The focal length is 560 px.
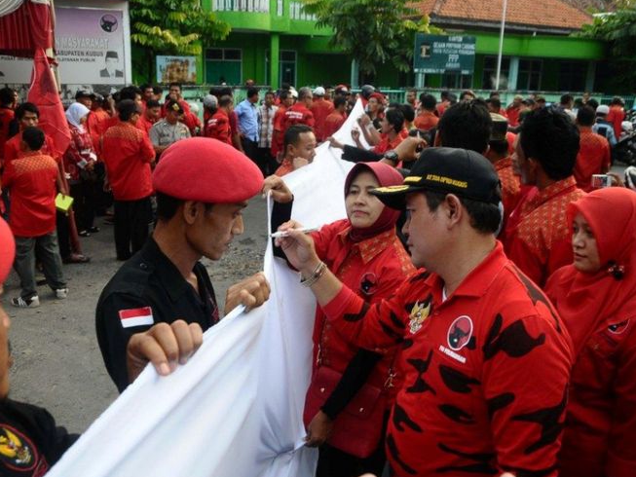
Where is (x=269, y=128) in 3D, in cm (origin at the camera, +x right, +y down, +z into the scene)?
(-99, -225, 1147)

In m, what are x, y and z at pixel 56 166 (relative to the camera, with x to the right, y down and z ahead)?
(-2.67, -0.73, 5.75)

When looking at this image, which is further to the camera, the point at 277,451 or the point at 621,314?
the point at 277,451

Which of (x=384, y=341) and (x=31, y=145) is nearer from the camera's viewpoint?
(x=384, y=341)

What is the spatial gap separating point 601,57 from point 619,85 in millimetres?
1535

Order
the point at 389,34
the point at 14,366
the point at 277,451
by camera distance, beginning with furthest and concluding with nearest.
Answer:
the point at 389,34
the point at 14,366
the point at 277,451

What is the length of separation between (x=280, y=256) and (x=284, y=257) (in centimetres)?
3

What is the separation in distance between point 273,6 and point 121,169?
21.3 meters

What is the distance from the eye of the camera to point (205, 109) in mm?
10009

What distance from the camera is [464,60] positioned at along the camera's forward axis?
1954 cm

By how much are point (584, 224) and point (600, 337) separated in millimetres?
454

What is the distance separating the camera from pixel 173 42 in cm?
2020

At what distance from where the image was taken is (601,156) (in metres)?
7.38

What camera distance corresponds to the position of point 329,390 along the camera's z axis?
2.47 meters

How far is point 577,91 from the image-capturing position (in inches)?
1100

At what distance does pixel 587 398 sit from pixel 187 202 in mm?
1670

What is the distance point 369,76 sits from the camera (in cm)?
2407

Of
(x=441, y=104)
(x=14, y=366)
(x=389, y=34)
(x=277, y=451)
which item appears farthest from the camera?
(x=389, y=34)

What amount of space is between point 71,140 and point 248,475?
6.50m

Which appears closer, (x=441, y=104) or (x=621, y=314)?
(x=621, y=314)

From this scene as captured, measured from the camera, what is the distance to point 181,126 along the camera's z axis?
8176mm

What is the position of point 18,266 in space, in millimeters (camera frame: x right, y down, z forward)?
(-2929, 272, 5527)

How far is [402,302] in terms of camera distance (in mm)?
2210
